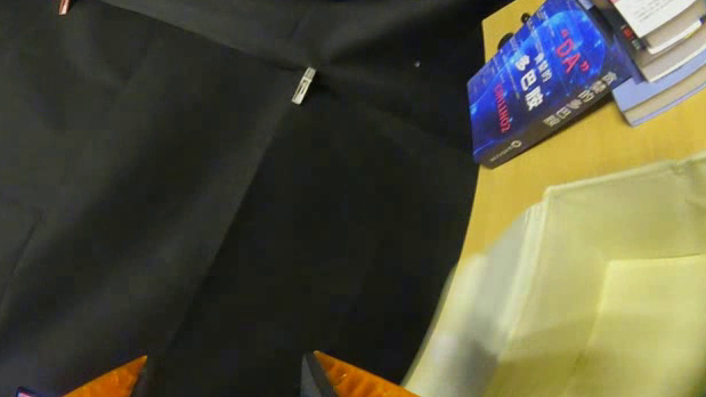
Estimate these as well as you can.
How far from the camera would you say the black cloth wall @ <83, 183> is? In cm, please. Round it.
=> 63 cm
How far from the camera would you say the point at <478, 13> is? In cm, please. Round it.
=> 70 cm
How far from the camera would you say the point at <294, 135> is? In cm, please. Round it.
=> 84 cm
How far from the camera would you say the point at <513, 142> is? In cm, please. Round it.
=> 46 cm
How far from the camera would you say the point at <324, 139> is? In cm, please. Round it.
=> 86 cm
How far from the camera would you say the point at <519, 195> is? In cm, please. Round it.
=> 47 cm
